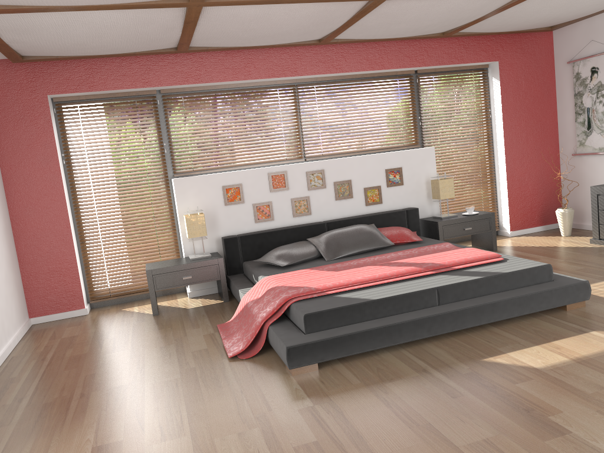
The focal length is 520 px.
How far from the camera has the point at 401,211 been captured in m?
5.65

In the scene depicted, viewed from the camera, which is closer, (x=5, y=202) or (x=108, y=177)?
(x=5, y=202)

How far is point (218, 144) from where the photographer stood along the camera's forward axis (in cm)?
555

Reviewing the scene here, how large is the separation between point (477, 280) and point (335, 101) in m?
3.00

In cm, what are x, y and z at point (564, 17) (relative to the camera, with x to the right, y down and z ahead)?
(264, -210, 526)

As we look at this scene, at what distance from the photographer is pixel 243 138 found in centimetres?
554

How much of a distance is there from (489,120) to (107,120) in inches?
173

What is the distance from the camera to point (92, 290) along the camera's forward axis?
527cm

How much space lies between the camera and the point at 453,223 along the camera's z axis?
5.55 meters

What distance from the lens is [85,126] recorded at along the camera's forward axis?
16.9 ft

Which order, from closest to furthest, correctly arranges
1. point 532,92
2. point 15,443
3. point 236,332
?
point 15,443 < point 236,332 < point 532,92

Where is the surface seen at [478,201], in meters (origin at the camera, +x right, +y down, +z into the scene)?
(2.18, -0.31, 6.47)

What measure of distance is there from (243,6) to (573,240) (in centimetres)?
431

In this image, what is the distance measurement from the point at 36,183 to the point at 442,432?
422 centimetres

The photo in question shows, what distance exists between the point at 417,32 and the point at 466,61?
1.14 meters

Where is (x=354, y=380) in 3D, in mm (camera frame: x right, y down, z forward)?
(293, 854, 2906)

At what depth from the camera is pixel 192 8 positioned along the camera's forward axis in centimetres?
363

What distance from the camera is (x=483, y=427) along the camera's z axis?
2278mm

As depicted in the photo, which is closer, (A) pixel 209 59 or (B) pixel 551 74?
(A) pixel 209 59

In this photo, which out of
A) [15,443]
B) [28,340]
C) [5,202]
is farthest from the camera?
[5,202]

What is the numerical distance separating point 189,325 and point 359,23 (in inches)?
118

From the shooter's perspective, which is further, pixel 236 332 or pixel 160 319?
pixel 160 319

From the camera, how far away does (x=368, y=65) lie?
5.69 metres
